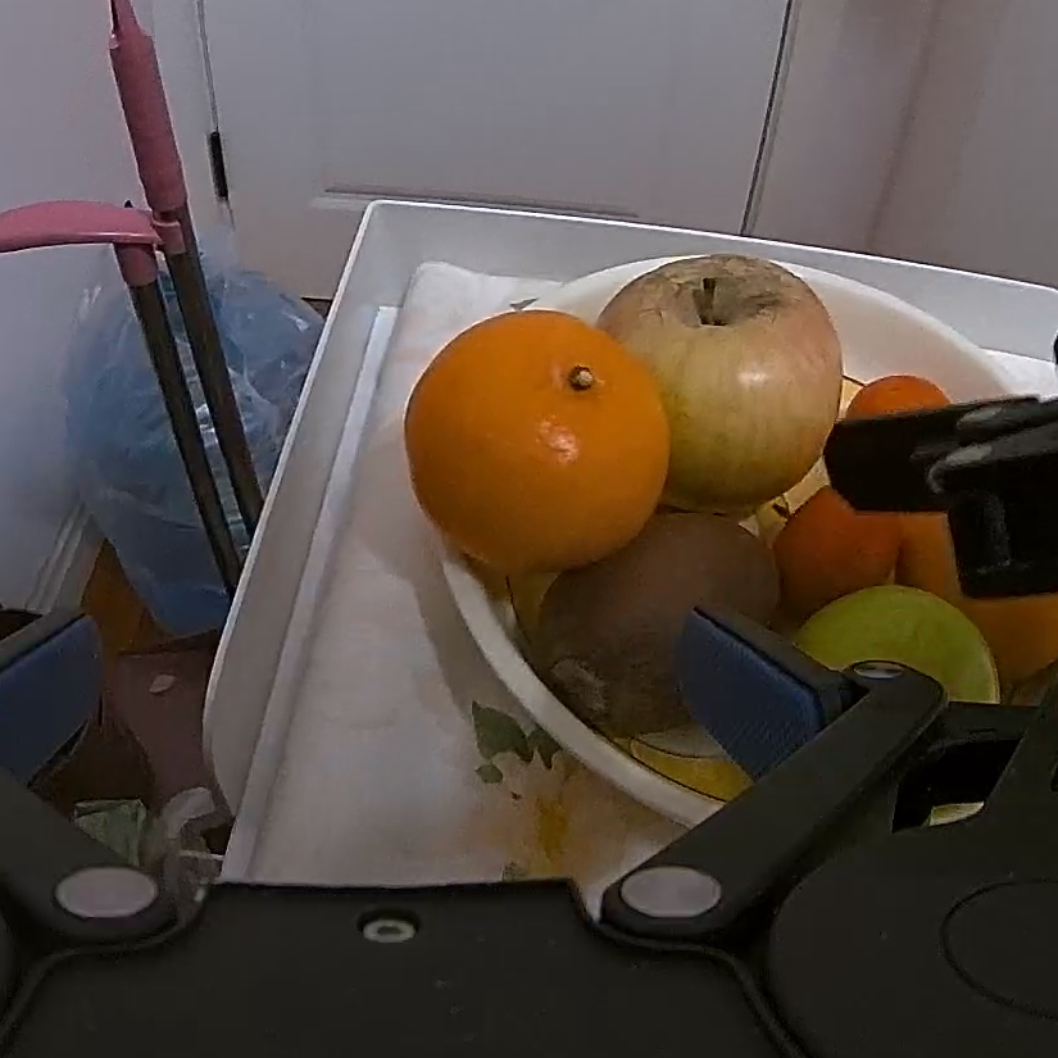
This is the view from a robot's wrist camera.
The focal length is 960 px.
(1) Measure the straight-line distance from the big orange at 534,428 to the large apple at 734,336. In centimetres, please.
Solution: It comes to 6.9 centimeters.
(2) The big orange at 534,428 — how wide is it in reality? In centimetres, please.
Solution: 5.8 centimeters
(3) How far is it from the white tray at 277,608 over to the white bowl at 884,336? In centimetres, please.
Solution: roughly 21.5 centimeters
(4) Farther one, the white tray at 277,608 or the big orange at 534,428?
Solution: the white tray
